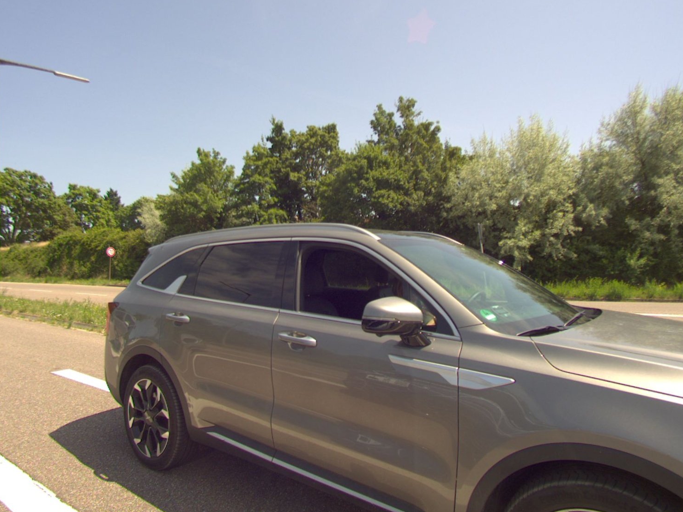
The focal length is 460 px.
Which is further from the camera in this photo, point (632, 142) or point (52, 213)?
point (52, 213)

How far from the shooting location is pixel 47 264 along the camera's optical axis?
140ft

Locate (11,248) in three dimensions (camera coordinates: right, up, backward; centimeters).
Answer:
(-4178, 89, -5500)

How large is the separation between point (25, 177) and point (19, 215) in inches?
256

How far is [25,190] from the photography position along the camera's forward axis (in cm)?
5362

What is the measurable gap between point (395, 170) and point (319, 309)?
22694mm

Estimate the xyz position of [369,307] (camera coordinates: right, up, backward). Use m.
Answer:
(0.24, -0.44, -4.06)

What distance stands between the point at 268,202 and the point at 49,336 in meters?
20.2

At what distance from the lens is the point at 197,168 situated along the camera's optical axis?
28985 millimetres

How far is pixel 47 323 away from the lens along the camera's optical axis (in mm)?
11223

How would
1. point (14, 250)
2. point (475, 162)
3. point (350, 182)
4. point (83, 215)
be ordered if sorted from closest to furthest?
1. point (475, 162)
2. point (350, 182)
3. point (14, 250)
4. point (83, 215)

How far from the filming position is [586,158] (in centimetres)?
2265

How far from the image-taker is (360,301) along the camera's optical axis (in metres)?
4.20

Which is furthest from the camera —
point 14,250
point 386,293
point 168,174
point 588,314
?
point 14,250

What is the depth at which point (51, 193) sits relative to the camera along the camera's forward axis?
58358mm

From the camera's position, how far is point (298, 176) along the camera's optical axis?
111 feet

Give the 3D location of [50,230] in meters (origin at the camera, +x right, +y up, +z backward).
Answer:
(-43.44, 3.71, -65.41)

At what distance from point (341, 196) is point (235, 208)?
9009 millimetres

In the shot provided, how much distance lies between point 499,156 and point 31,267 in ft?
139

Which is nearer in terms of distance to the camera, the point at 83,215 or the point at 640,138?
the point at 640,138

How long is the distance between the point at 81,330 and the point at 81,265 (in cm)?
3318

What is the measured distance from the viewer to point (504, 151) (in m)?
21.4

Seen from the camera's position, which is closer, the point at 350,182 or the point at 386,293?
the point at 386,293
